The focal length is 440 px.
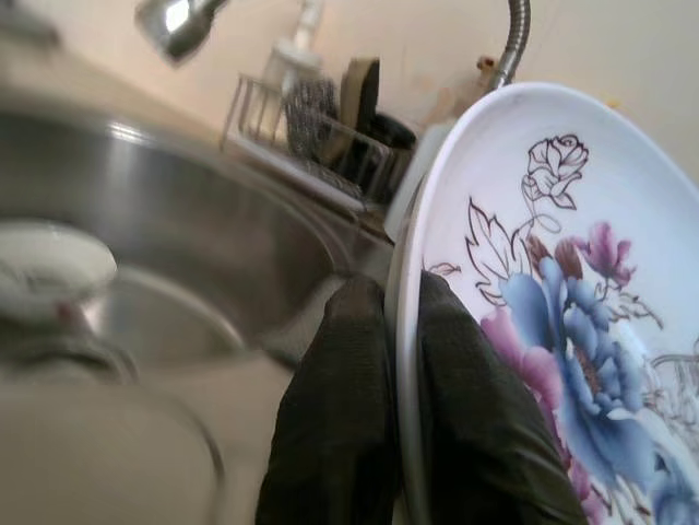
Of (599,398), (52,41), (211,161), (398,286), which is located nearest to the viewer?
(398,286)

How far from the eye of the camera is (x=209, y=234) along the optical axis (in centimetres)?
46.9

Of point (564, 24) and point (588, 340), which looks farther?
point (564, 24)

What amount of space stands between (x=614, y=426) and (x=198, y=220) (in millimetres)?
424

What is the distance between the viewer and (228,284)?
45.8 cm

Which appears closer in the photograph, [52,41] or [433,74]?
[433,74]

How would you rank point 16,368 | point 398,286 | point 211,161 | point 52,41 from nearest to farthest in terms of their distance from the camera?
1. point 398,286
2. point 16,368
3. point 211,161
4. point 52,41

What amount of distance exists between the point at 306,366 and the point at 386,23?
488 mm

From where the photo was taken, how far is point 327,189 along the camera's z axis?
1.476ft

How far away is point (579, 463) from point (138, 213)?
0.469m

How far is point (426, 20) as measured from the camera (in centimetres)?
45.4

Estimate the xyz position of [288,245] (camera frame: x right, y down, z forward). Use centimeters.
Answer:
(-5.9, -1.0, 42.7)

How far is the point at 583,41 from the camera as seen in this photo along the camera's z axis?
39.3 centimetres

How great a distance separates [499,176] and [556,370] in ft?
0.206

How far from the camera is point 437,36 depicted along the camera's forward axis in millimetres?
452

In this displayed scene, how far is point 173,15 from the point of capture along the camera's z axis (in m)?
0.269

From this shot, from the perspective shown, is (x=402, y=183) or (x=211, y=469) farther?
(x=402, y=183)

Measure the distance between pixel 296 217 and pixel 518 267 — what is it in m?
0.321

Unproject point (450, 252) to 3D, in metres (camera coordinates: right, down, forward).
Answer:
(0.028, -0.001, 0.125)

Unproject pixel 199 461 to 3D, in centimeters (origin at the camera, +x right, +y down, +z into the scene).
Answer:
(-5.2, 7.0, 15.1)

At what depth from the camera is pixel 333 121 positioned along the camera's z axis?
432mm

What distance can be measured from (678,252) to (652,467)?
85 mm

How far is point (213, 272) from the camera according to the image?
0.466m
